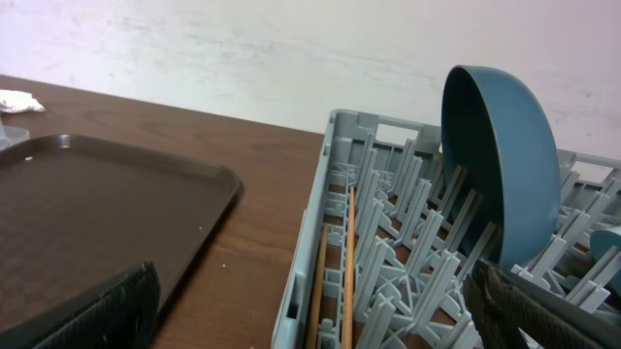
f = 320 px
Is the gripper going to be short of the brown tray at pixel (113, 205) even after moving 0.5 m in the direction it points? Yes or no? No.
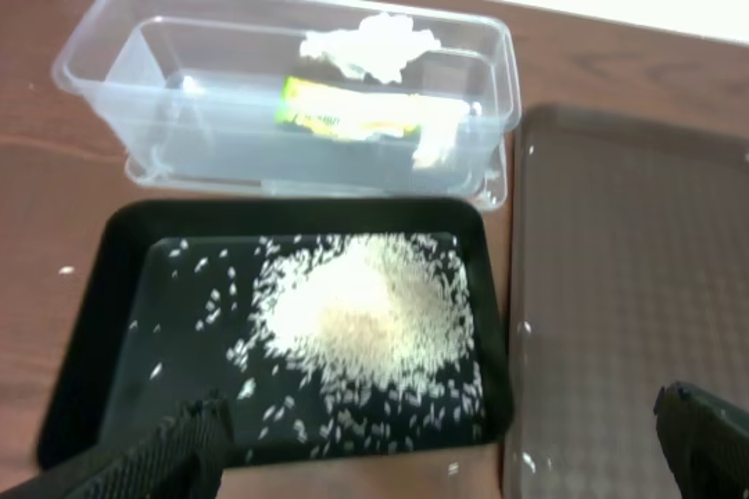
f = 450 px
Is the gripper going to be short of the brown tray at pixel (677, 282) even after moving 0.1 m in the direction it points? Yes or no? Yes.
